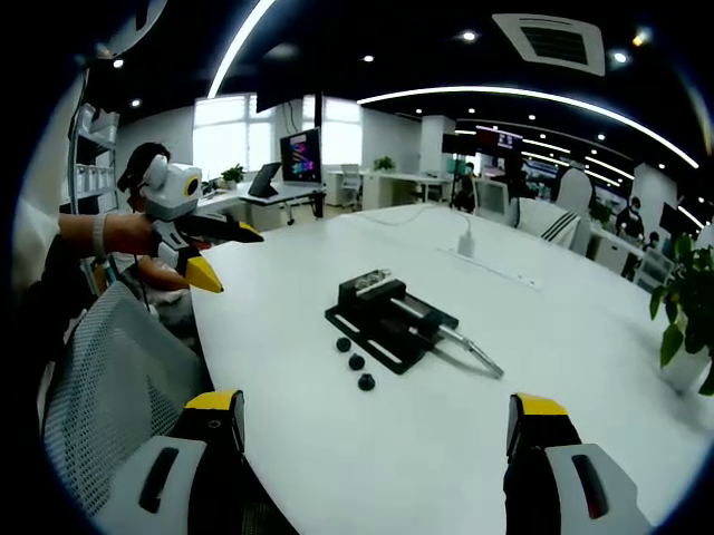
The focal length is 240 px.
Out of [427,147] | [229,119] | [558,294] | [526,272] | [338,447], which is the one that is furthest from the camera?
[427,147]

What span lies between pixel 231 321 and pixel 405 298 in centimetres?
26.9

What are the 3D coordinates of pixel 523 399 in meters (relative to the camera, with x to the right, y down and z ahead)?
(0.076, 0.057, 0.087)

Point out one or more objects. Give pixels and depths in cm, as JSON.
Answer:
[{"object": "vise", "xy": [389, 312], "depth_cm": 31.5}]

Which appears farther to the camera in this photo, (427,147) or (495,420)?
(427,147)

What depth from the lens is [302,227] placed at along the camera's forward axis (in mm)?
747

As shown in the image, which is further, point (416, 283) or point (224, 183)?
point (224, 183)

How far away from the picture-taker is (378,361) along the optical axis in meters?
0.270

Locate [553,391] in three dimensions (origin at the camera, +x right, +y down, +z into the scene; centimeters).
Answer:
(23.4, 13.7, 20.7)

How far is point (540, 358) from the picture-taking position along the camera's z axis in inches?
10.32

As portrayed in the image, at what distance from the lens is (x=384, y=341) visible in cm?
29.2

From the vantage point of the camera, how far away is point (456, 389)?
0.232m

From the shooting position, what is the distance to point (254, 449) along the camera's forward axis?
0.517 feet

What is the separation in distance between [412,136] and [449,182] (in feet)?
8.305

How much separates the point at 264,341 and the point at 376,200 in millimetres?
4132

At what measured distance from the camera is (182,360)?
211mm

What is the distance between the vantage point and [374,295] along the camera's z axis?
0.313 metres

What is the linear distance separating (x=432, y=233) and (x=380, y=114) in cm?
548.4
